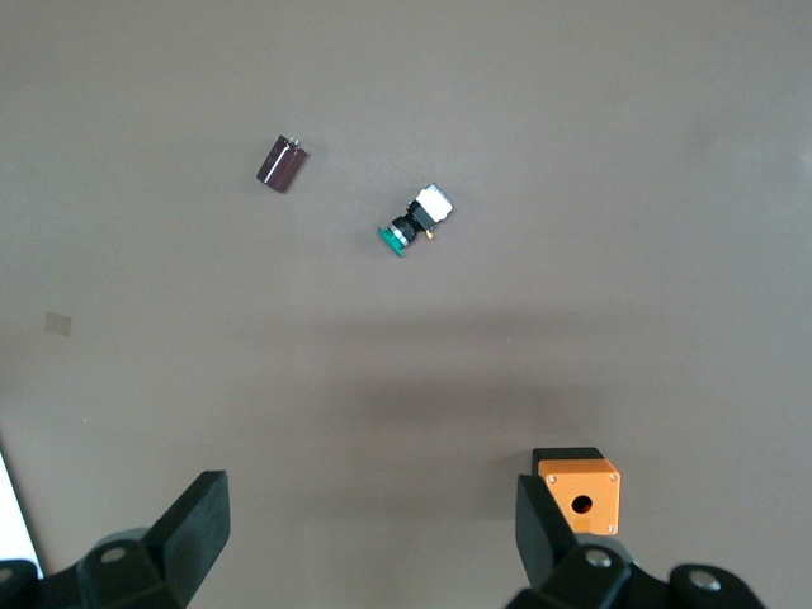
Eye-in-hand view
Give the depth of the orange box at [580, 491] relative to the camera. -> 512 millimetres
Give the depth of the green-capped switch at [414, 221] relative to the camera. -> 509 millimetres
Give the depth of the maroon block at [282, 164] relative to the camera. -> 502 millimetres
Can you estimate how long the maroon block at [282, 164] is? -> 53 millimetres
